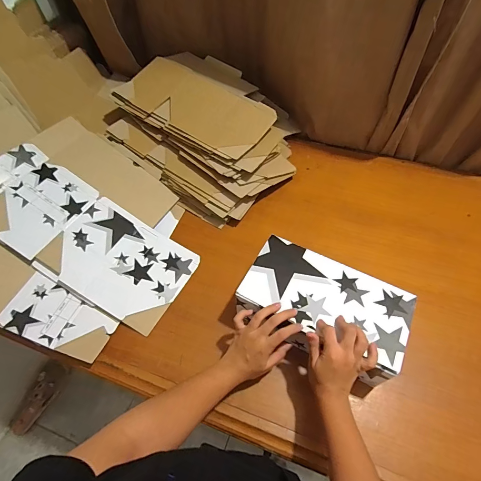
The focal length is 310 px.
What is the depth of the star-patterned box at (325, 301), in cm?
55.9
